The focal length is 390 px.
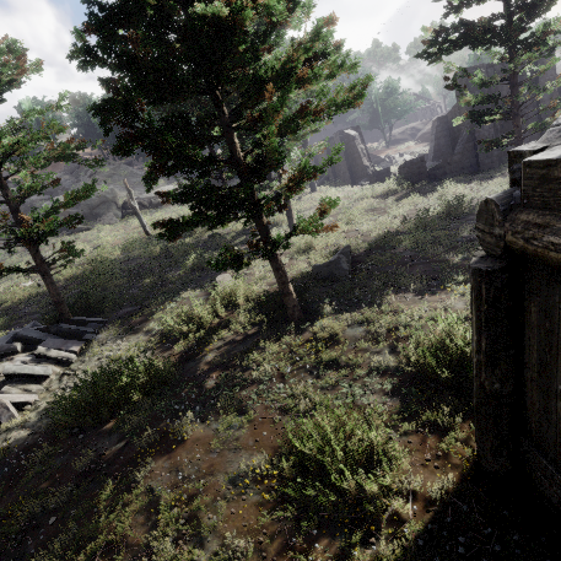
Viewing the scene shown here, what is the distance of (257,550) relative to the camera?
422 centimetres

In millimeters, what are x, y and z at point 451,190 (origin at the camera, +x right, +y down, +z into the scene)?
(8767, -4486, 20641)

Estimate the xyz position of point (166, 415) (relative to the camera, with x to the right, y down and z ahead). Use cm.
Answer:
(-217, 258, 725)

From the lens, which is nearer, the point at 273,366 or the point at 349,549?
the point at 349,549

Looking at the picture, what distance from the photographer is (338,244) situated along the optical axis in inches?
647

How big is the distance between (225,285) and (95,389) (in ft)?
17.1

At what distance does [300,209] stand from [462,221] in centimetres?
1238

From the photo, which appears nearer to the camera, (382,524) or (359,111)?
(382,524)

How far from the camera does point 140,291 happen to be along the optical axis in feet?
52.3

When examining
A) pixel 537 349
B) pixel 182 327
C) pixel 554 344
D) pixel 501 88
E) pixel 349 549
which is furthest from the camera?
pixel 501 88

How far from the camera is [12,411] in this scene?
912cm

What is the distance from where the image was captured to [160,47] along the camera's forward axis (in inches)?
348

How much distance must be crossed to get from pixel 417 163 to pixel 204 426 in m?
22.7

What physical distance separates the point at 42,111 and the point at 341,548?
1558cm

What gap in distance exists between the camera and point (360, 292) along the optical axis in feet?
33.6

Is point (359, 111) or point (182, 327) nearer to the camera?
point (182, 327)

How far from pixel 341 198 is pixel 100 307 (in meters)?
16.2

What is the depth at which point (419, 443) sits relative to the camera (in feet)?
17.5

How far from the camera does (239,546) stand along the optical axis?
4.29 meters

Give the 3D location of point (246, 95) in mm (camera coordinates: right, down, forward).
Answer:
(-689, -3679, 8368)

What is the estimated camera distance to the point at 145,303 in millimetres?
14665

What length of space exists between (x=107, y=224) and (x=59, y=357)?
3258 cm

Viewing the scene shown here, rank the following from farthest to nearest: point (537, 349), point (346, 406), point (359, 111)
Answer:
point (359, 111)
point (346, 406)
point (537, 349)
